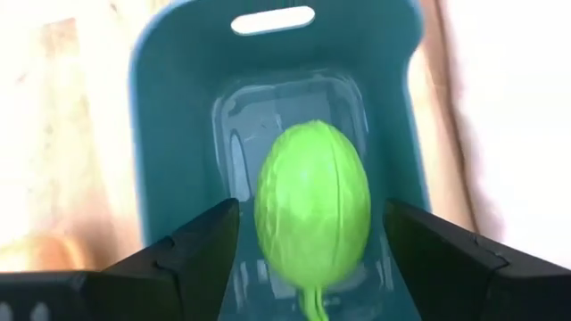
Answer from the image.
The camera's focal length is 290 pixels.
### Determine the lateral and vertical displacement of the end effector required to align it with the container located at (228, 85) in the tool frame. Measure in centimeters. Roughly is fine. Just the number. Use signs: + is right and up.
[-4, 4]

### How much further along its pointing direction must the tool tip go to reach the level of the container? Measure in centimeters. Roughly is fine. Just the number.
6

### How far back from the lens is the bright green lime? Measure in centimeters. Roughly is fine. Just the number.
10

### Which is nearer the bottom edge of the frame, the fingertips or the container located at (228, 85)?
the fingertips

